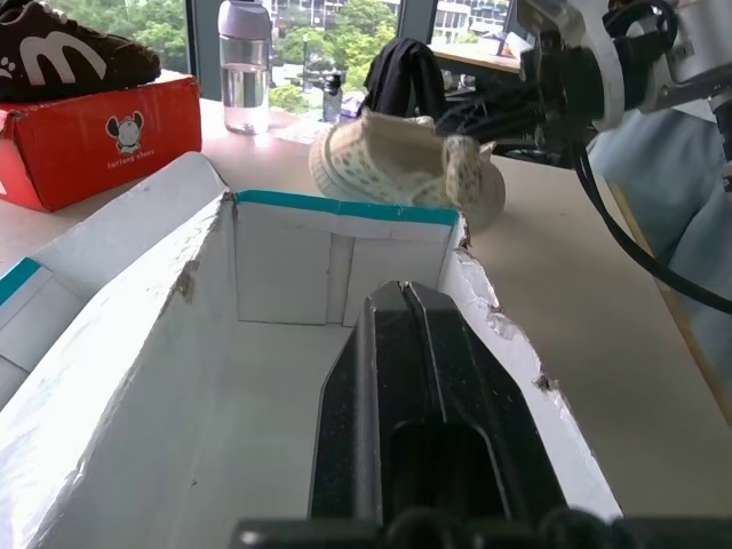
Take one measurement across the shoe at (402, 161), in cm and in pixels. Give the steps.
Physical span ~ 14.3 cm
Opposite edges: (314, 143), (504, 183)
Span in pixels = sqrt((504 - 314)**2 + (183 - 143)**2) = 194 px
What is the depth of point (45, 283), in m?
0.243
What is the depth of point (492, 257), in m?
0.389
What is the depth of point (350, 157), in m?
0.310
